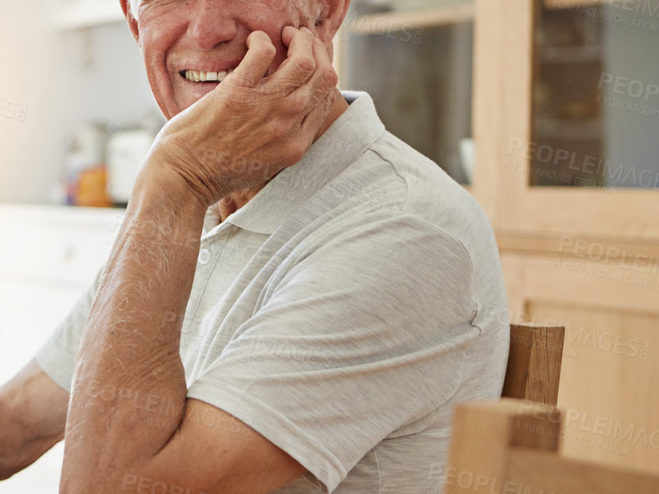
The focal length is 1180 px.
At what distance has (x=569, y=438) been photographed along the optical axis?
1905 millimetres

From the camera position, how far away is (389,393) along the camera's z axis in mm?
932

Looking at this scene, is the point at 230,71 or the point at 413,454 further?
the point at 230,71

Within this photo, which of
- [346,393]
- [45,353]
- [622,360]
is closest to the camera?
[346,393]

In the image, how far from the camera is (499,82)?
6.61 ft

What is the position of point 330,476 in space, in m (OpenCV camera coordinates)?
(0.00, 0.17, 0.88)

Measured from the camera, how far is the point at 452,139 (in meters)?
2.15

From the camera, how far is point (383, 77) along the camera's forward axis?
90.2 inches

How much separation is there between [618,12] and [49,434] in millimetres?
1149

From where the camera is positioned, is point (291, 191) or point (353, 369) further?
point (291, 191)

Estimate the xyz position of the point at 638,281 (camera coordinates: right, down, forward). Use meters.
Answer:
(0.46, 0.05, 1.82)

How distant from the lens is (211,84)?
1.21m

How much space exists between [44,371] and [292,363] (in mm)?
516

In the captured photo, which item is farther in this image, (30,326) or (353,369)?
(30,326)

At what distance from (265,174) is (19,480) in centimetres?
254

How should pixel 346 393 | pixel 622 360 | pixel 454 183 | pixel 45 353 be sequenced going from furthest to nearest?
1. pixel 622 360
2. pixel 45 353
3. pixel 454 183
4. pixel 346 393

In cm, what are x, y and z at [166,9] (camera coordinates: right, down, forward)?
(-17, -25, 121)

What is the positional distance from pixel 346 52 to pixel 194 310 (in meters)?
1.29

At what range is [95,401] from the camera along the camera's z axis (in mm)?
895

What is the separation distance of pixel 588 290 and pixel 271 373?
1098 mm

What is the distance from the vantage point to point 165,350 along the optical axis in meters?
0.92

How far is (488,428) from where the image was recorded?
21.5 inches

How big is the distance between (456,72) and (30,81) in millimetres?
1949
